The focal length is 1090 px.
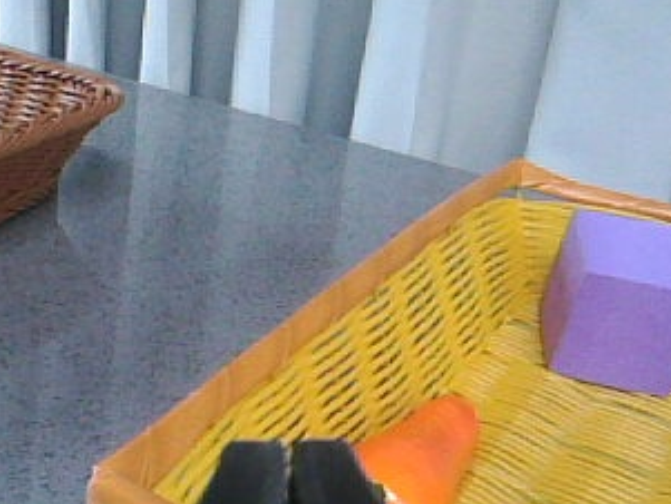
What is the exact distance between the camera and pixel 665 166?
74.4cm

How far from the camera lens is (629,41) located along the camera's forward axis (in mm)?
729

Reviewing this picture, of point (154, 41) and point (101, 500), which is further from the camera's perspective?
point (154, 41)

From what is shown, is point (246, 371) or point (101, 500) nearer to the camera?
point (101, 500)

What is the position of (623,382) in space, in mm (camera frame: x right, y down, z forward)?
(134, 61, 520)

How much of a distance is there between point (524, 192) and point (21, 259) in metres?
0.270

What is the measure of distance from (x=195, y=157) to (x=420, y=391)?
31.9 centimetres

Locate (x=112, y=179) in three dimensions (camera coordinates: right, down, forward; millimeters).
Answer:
(-140, -45, 682)

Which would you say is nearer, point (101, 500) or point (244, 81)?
point (101, 500)

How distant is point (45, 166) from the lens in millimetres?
603

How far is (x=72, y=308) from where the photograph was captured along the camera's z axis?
20.83 inches

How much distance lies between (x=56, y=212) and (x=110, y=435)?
216 mm

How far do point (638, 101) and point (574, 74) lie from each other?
4.7cm

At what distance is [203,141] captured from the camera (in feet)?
2.519

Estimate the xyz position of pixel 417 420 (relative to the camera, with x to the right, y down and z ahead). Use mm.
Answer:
(31, 64, 421)

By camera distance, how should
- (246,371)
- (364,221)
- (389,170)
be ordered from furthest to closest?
1. (389,170)
2. (364,221)
3. (246,371)

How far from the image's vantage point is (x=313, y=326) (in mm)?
400

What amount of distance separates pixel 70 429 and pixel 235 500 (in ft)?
1.193

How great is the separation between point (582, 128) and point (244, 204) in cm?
24.9

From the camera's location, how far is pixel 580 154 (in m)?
0.773

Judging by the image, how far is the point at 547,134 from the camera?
781 millimetres

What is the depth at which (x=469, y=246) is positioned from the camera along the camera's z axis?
1.743 feet

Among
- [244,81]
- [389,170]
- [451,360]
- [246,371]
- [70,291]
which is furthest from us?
[244,81]
